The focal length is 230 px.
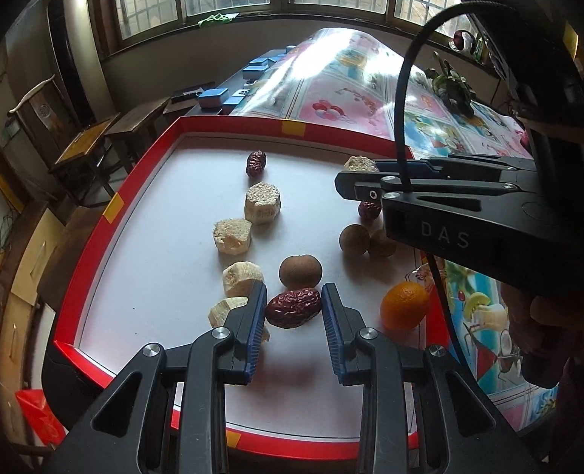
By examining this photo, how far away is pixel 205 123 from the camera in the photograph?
22.8cm

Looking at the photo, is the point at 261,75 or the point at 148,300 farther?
the point at 261,75

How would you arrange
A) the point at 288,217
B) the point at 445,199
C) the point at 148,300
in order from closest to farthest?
the point at 445,199 → the point at 148,300 → the point at 288,217

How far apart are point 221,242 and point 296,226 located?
0.059 m

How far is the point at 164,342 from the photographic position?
4.92 inches

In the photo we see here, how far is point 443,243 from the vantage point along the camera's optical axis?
0.218ft

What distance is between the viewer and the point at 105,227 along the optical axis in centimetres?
14.7

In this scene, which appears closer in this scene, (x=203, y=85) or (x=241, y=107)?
(x=241, y=107)

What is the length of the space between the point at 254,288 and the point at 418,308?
9.6cm

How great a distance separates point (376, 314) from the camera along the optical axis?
0.144 m

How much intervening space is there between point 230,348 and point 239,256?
0.293ft

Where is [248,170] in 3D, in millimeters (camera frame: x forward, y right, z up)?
(191, -37, 57)

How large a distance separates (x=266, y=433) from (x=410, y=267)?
0.155 metres

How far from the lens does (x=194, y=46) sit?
0.944m

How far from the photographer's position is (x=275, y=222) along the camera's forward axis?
0.178m

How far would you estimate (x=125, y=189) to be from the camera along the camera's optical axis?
0.540ft

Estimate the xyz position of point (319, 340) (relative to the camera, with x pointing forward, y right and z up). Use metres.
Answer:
(0.134, 0.017, -0.064)

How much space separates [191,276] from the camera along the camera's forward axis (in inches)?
5.97

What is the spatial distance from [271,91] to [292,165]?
15.1 cm

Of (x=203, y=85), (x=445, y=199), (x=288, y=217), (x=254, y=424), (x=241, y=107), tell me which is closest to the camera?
(x=445, y=199)

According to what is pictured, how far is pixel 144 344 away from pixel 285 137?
0.752ft

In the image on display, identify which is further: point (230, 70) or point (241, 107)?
point (230, 70)

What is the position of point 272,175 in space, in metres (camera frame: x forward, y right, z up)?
(0.207, -0.018, 0.056)
